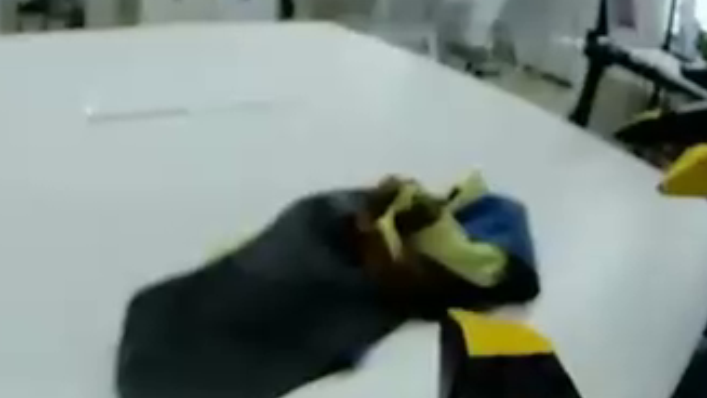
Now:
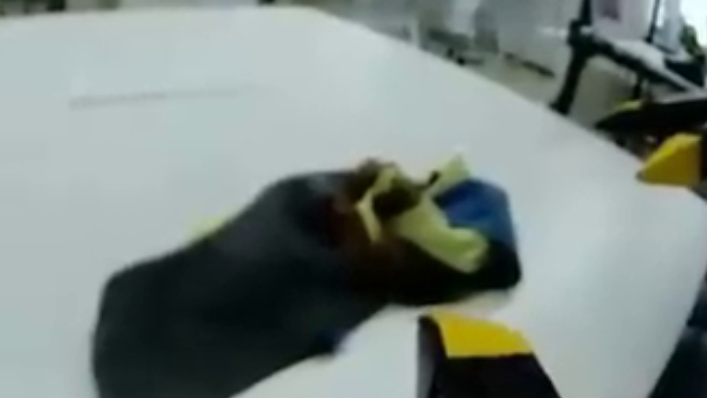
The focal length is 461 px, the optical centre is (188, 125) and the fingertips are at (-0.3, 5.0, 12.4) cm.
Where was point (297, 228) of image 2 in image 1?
[319, 246]
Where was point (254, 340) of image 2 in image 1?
[276, 357]
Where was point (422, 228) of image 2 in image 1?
[442, 244]
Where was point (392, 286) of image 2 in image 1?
[413, 302]
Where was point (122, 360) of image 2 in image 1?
[145, 375]
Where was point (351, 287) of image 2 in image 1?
[372, 304]
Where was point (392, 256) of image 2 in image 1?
[413, 272]
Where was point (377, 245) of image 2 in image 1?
[398, 262]
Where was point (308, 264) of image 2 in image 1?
[329, 282]
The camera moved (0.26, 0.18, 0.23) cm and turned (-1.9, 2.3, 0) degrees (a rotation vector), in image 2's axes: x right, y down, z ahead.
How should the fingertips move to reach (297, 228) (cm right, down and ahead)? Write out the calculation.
Match in image 1: (319, 246)
Lens distortion: small
Without the rotation = (319, 246) rotated by (1.9, -2.3, 0) degrees = (298, 229)
Disparity in x = 298 − 297 = 1 px, too small to triangulate
Depth by eye ≈ 27.8 cm
Right of the camera ≈ 6.8 cm
Down from the camera ≈ 6.4 cm
Offset = (right, down, depth) − fingertips = (6.8, 6.4, 27.8) − (-0.3, 5.0, 12.4) = (7.1, 1.4, 15.4) cm
Between the fingers? no
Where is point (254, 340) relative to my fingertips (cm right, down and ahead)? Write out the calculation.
Match in image 1: (276, 357)
Lens distortion: too large to triangulate
Depth by eye ≈ 22.5 cm
Right of the camera ≈ 3.5 cm
Down from the camera ≈ 11.5 cm
Offset = (right, down, depth) − fingertips = (3.5, 11.5, 22.5) − (-0.3, 5.0, 12.4) = (3.8, 6.5, 10.1) cm
Between the fingers? no
